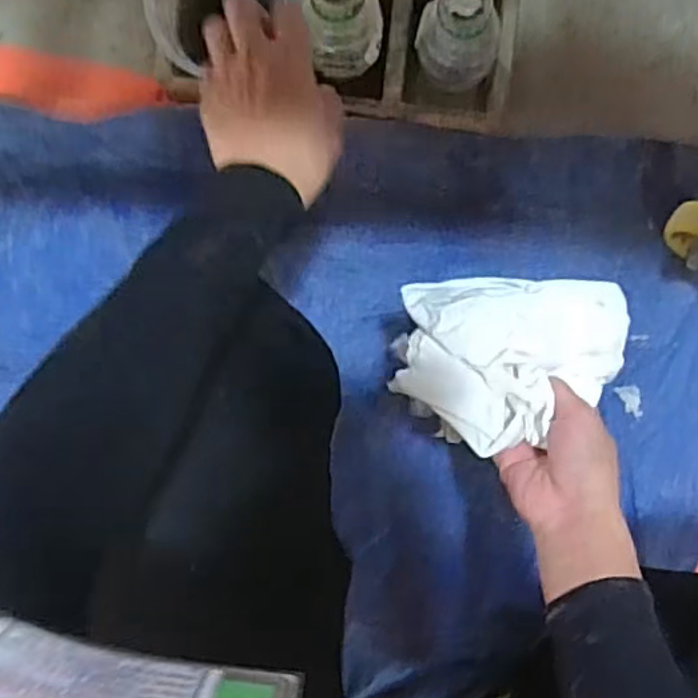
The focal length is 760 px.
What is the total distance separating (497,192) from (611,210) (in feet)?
0.375

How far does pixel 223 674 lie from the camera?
0.225 meters

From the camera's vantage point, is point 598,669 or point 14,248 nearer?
point 598,669

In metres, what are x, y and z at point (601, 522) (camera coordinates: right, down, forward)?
(0.149, 0.103, 0.435)

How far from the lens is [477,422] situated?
0.497 m

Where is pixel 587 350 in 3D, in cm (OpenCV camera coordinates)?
(16.1, 0.3, 50.8)

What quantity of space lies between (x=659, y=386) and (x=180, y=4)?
0.553 m

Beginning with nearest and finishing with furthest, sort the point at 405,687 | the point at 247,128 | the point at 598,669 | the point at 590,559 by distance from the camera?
the point at 598,669, the point at 590,559, the point at 247,128, the point at 405,687

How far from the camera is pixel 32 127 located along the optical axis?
0.790m

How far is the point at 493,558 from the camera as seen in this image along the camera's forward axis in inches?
28.48

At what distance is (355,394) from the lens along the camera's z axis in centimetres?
75.2

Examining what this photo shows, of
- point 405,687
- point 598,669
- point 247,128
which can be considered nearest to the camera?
point 598,669

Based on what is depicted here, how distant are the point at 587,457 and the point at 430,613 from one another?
13.74 inches

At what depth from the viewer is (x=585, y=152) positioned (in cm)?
74.0

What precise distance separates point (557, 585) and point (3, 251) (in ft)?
1.990

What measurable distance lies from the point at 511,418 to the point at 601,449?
6.6cm

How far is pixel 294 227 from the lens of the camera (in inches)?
29.79

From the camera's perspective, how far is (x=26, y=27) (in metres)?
0.817

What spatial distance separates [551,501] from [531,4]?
0.554m

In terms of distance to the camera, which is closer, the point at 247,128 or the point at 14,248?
the point at 247,128

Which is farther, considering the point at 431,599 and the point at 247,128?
the point at 431,599

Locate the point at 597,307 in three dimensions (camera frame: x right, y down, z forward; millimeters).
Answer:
(169, -26, 517)

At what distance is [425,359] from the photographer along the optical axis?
511 mm
